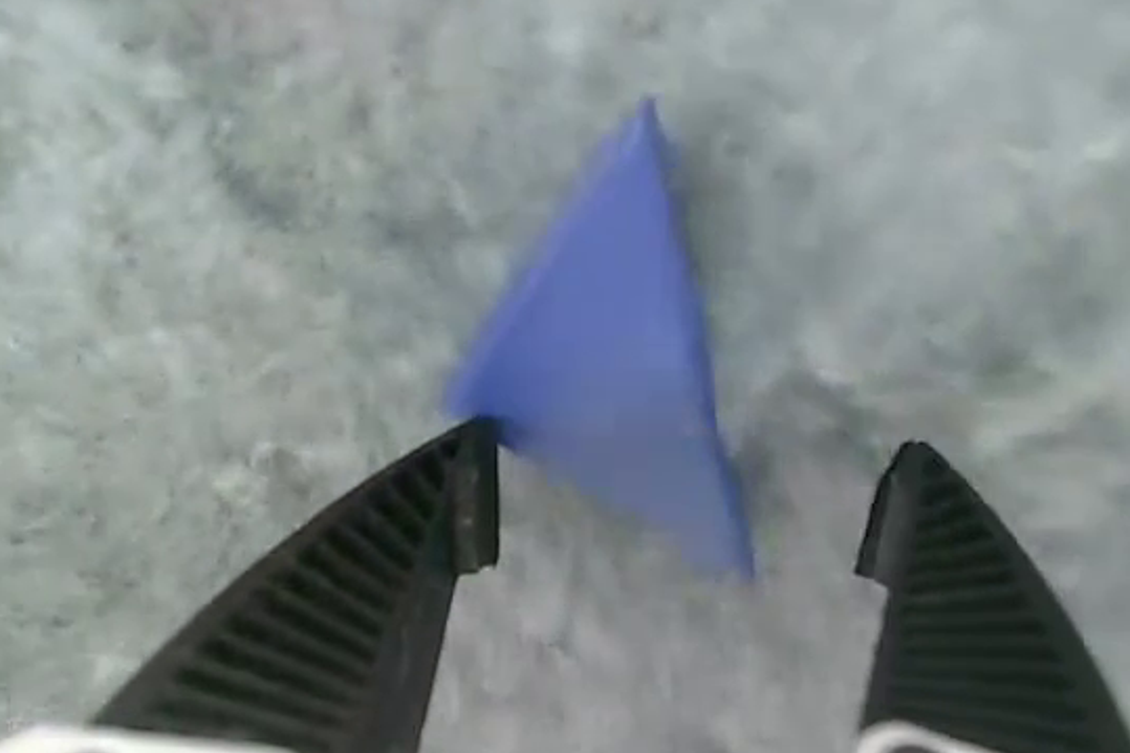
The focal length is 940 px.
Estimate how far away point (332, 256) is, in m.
0.121
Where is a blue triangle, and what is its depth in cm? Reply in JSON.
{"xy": [585, 363], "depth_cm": 11.8}
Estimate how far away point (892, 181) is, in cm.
11.1
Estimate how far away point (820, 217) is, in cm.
11.3
